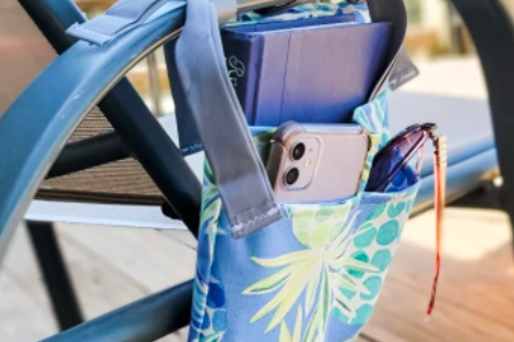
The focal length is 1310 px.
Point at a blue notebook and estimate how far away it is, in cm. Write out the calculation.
Location: (294, 70)
Opposite edges: (174, 100), (388, 47)
Size in the image = √((388 − 174)² + (100 − 47)²) = 220 px
Actual size ≈ 17.1 cm
Distance from the camera = focal length × actual size ÷ size in the image = 1310 × 17.1 ÷ 220 = 101.8 cm
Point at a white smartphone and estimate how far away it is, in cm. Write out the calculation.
Location: (317, 161)
Opposite edges: (269, 174), (368, 147)
Size in the image = √((368 − 269)² + (174 − 147)²) = 103 px
Actual size ≈ 8.0 cm
Distance from the camera = focal length × actual size ÷ size in the image = 1310 × 8.0 ÷ 103 = 101.7 cm
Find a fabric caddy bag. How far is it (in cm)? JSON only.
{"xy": [242, 220], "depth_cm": 94.0}
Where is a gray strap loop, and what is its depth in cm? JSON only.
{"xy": [223, 121], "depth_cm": 91.6}
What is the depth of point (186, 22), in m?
0.92
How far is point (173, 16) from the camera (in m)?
0.92
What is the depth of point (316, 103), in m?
1.04
